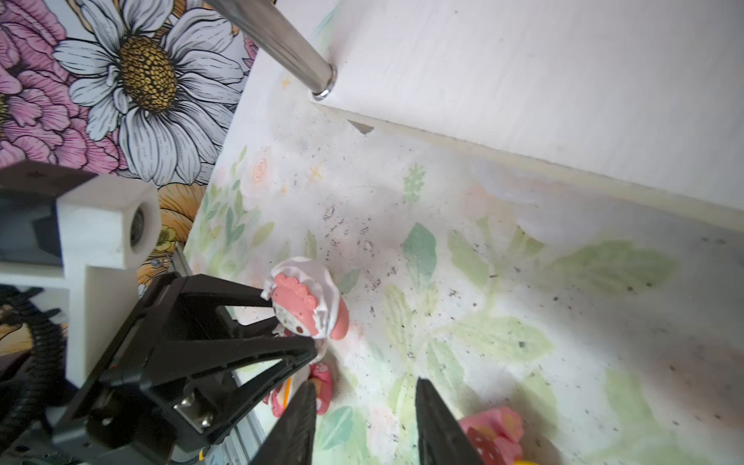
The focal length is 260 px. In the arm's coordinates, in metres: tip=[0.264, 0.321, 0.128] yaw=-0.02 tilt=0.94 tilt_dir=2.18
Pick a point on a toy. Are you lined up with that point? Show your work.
Toy: at (308, 301)
Going straight down, the gripper lands at: (465, 354)
Offset right in the image ≈ -0.048 m
Offset up in the image ≈ 0.033 m
Image right, in the arm's axes = (cos(yaw), sin(yaw)) = (cos(-0.02), sin(-0.02)) = (1.000, -0.020)
Image up, in the arm's axes = (-sin(yaw), cos(yaw)) = (0.020, 1.000)
Move = offset right × image right + offset up × image up = -0.048 × (1.000, -0.020) + 0.033 × (0.020, 1.000) = (-0.047, 0.034) m
New position = tip + move = (0.264, 0.321) + (-0.047, 0.034) = (0.217, 0.355) m
Length of the move = √((-0.047)² + 0.034²) = 0.058 m
Lined up (within 0.02 m)? 0.058 ≥ 0.02, so no
